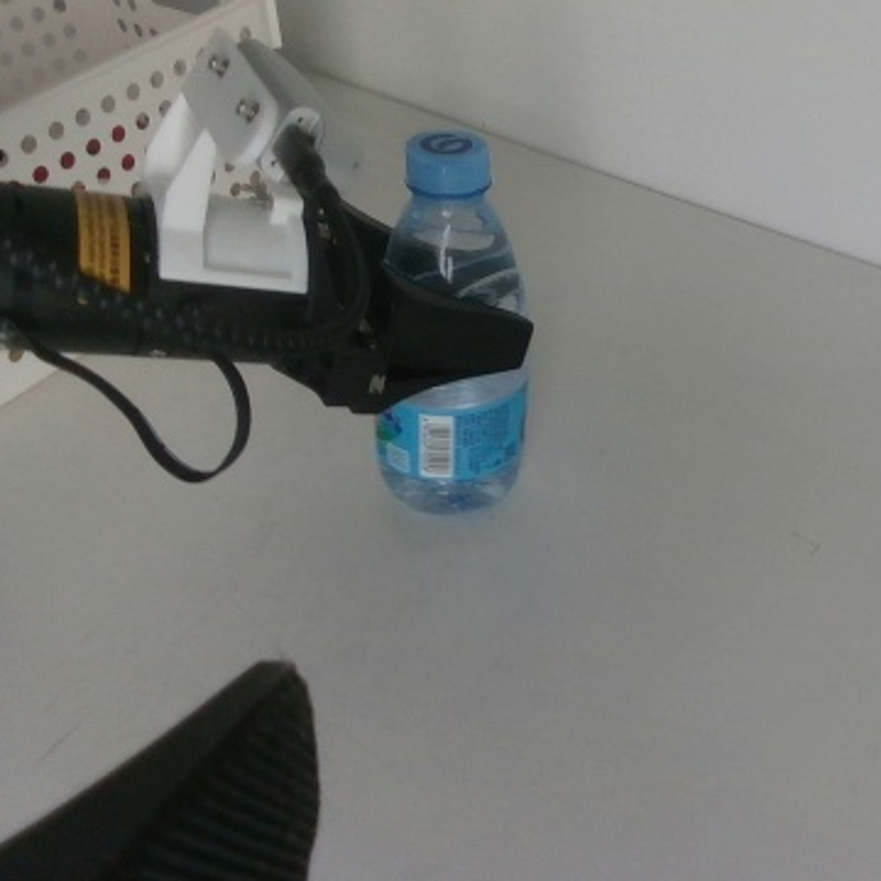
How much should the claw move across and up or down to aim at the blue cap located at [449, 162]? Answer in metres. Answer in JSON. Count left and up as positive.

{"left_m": 0.057, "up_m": 0.030}

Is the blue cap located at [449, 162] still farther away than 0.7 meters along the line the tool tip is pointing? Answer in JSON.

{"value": false}

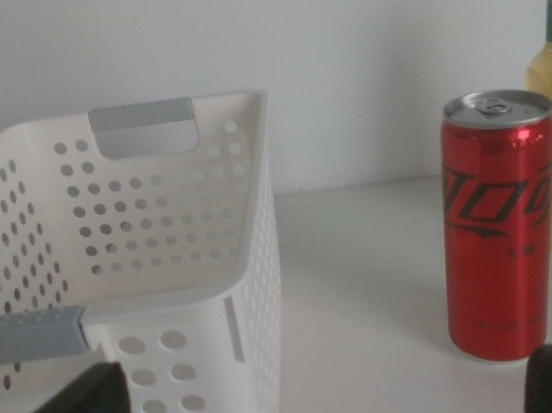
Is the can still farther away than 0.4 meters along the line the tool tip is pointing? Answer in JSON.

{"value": false}

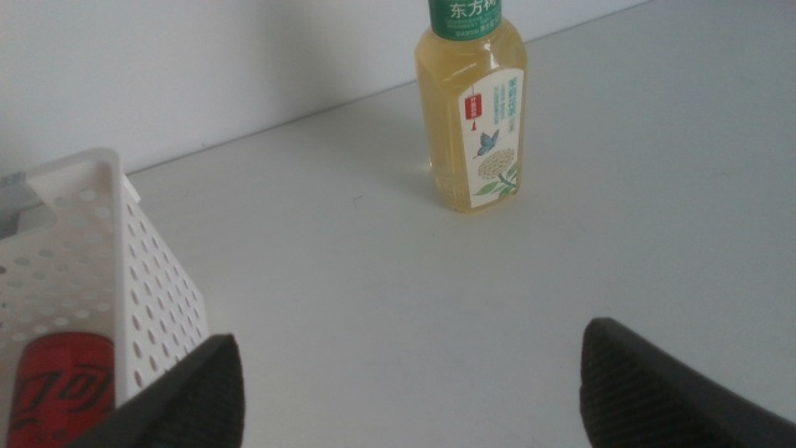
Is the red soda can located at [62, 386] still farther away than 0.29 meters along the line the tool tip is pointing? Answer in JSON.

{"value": false}

